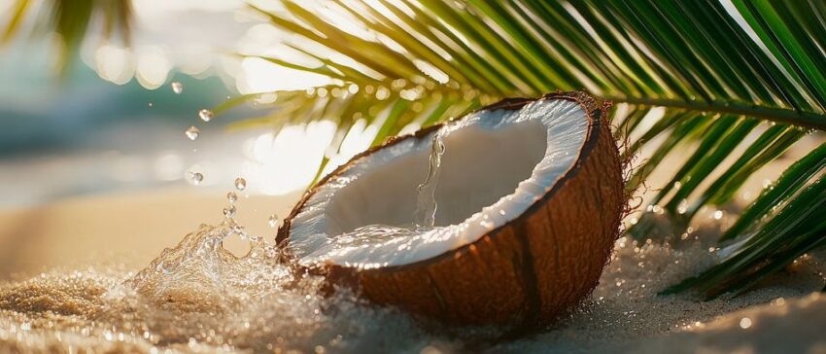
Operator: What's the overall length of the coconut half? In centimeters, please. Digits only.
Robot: 10.6
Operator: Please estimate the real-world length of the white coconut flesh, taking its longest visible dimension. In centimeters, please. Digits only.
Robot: 11.7
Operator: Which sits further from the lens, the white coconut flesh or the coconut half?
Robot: white coconut flesh
